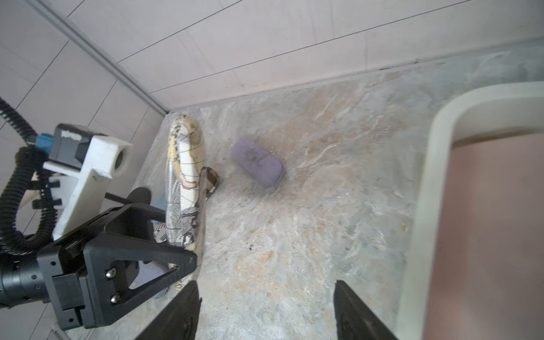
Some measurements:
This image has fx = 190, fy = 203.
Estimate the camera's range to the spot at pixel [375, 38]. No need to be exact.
approximately 376 mm

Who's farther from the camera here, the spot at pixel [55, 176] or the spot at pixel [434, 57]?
the spot at pixel [434, 57]

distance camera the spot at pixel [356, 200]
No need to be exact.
approximately 334 mm

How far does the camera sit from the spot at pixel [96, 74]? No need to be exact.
approximately 624 mm

